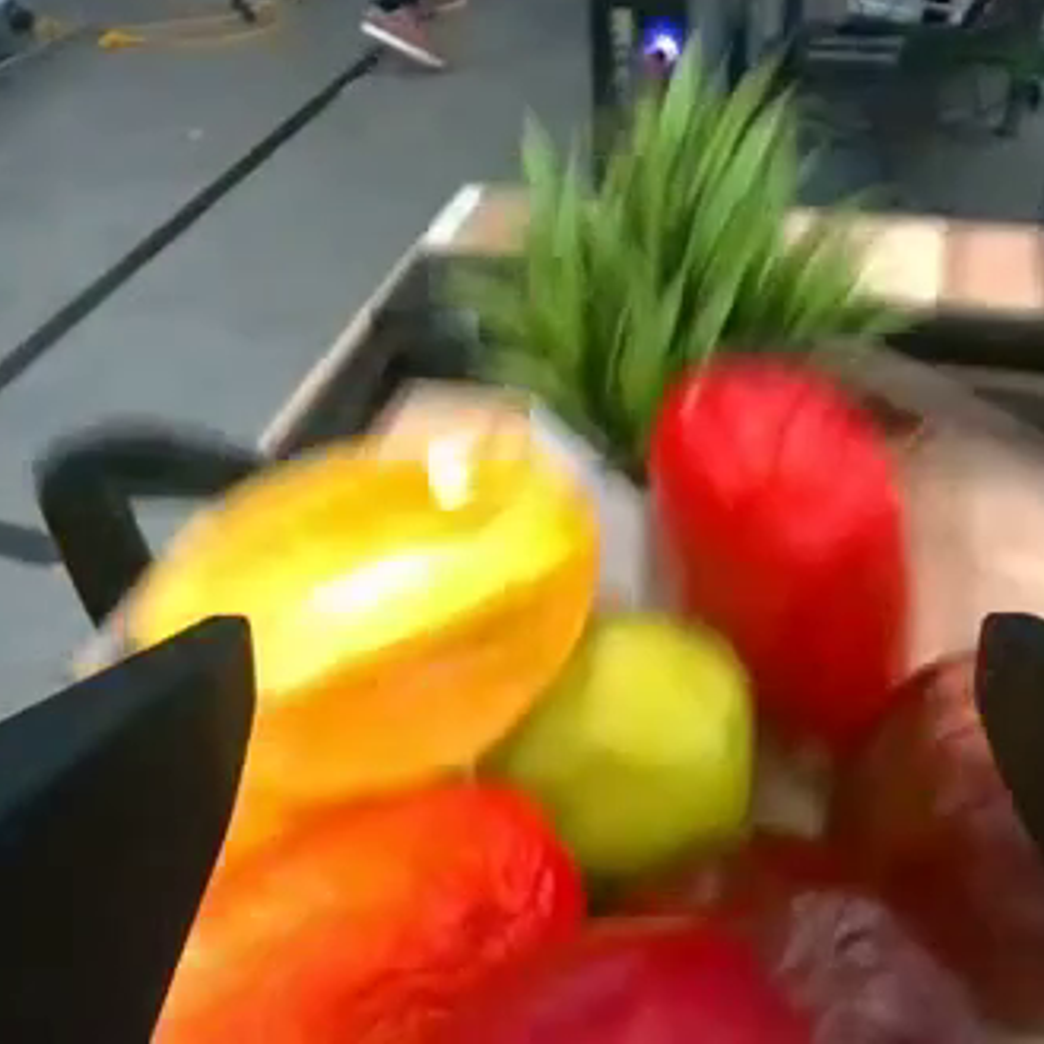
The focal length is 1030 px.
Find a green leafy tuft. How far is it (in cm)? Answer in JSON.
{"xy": [674, 236], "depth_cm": 26.1}
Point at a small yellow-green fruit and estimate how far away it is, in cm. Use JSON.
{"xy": [623, 744], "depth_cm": 22.4}
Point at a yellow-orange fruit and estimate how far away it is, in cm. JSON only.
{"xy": [372, 601], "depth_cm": 19.1}
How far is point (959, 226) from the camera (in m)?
0.515
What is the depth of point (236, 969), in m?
0.161
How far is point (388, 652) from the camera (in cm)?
19.1
